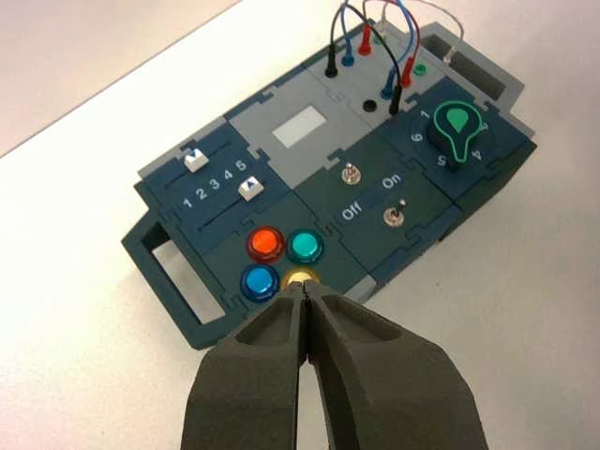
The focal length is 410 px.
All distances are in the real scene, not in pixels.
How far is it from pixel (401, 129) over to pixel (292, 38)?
251 mm
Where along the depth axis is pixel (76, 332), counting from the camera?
409 mm
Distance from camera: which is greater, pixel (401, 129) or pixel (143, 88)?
pixel (143, 88)
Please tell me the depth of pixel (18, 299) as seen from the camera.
423 mm
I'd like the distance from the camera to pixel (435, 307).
411 mm
